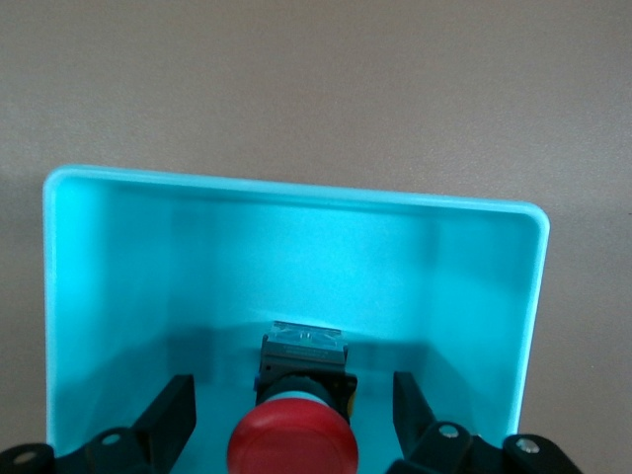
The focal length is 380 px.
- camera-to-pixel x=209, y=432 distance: 6.3 in
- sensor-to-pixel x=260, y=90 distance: 6.6 in
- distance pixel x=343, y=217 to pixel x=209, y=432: 4.3 in
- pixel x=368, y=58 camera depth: 6.6 in
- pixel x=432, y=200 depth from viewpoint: 4.3 in
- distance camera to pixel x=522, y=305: 4.5 in
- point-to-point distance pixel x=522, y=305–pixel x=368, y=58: 4.7 in
